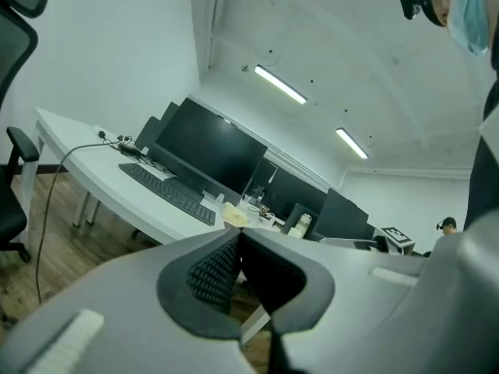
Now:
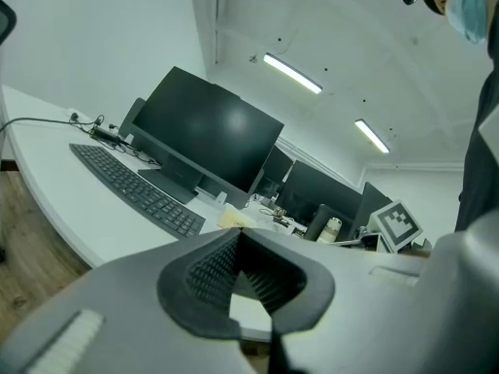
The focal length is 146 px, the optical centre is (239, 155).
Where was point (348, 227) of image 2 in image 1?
[315, 221]
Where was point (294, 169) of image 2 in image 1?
[277, 174]
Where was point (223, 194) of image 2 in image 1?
[222, 195]
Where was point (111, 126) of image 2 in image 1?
[126, 138]
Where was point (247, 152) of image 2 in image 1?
[241, 166]
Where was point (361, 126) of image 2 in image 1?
[341, 134]
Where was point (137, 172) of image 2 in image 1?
[164, 181]
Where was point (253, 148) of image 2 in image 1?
[247, 159]
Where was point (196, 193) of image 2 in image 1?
[203, 195]
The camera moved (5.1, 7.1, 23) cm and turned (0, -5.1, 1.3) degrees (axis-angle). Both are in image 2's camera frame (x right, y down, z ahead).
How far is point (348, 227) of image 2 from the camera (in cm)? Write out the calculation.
In image 1: (315, 221)
Lens distortion: too large to triangulate
Depth by eye ≈ 65.9 cm
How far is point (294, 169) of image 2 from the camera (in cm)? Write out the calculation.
In image 1: (277, 174)
Lens distortion: small
Corrected for the turn = (277, 174) rotated by (0, 5.1, -1.3) degrees = (292, 173)
Shift in y = 173 - 169 = 4 px, too small to triangulate
Depth by eye ≈ 99.2 cm
